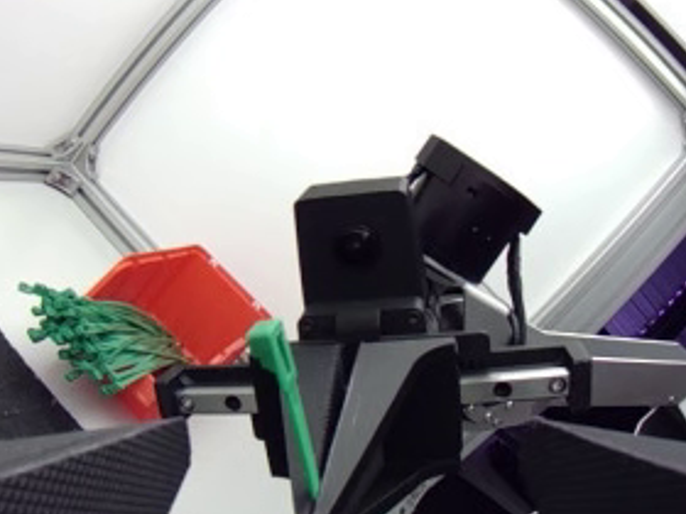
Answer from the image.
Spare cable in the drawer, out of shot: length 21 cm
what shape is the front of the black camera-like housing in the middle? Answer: It's roughly square with a small round lens-like circle in it.
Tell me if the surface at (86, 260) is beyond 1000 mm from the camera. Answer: No.
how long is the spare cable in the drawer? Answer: 21 cm
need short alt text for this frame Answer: Robot gripper beside a bin of green zip ties
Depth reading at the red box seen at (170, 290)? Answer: Estimated at 694 mm.
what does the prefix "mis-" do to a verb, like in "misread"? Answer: It means the action is done wrongly or badly.
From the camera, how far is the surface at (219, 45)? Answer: Close to 803 mm.
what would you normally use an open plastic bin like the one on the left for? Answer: Holding small parts
